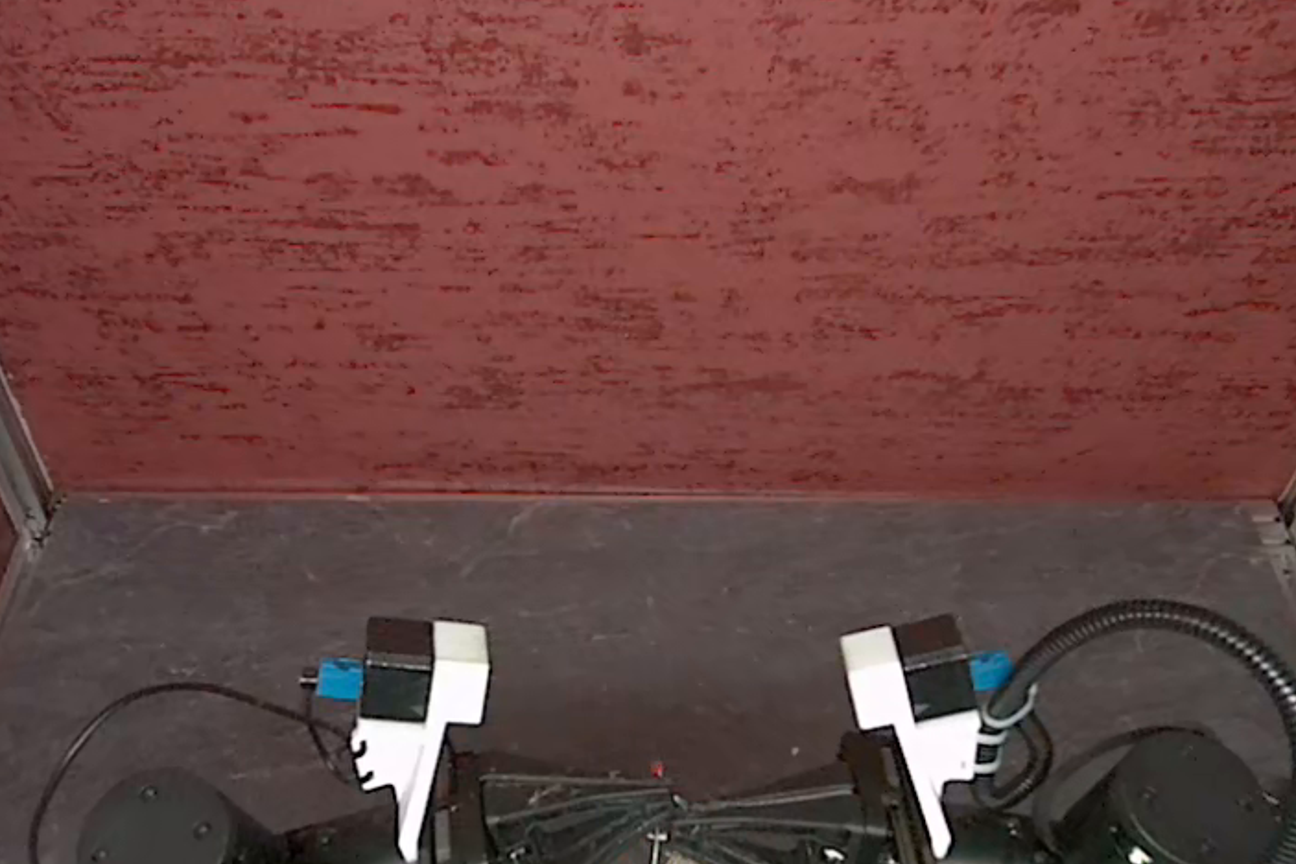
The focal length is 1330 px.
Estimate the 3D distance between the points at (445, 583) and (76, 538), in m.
0.345
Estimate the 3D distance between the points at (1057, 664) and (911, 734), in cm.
6.2
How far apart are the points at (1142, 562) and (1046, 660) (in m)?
0.788
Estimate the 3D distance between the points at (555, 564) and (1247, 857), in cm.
78.0
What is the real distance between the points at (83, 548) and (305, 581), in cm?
21.2
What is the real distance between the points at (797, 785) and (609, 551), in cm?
66.8
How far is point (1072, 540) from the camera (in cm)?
121.9
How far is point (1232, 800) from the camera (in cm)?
49.7
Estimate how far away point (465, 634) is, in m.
0.509
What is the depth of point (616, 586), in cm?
118.2
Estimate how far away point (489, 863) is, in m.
0.529
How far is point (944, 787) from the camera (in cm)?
55.0
